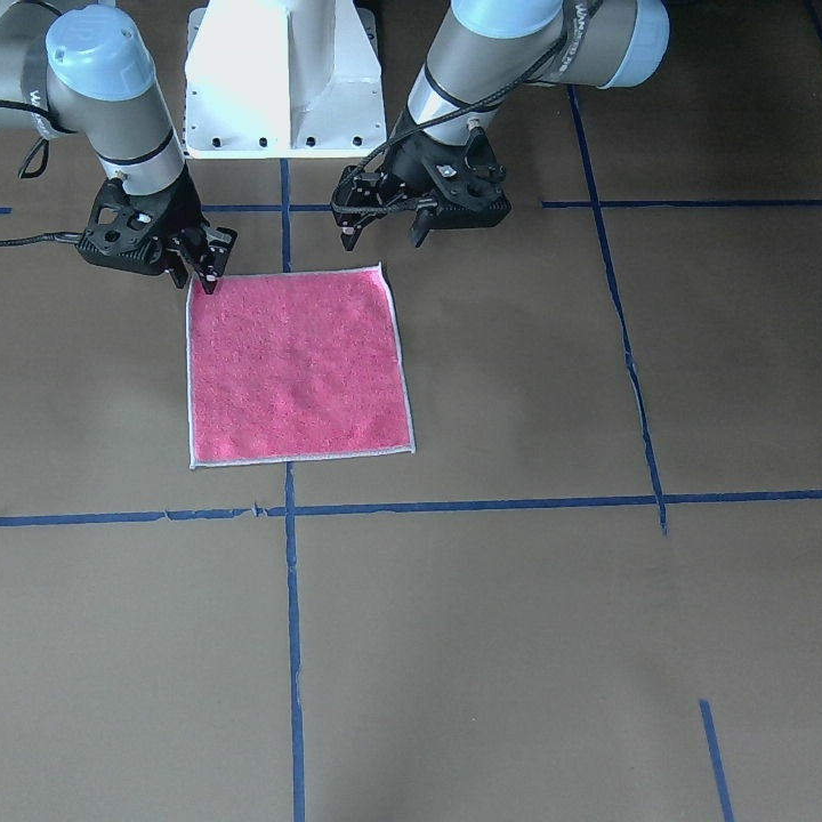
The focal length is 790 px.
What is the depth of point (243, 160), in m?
1.02
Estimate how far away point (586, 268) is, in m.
0.98
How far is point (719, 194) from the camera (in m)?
1.04
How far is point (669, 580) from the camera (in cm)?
81.9
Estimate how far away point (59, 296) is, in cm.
92.9
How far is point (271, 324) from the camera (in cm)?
92.4
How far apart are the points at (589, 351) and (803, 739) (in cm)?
45.1
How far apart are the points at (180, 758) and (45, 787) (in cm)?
12.4
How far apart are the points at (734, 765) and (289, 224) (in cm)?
75.8
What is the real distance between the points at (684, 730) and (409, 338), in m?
0.50
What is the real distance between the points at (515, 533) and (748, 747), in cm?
29.3
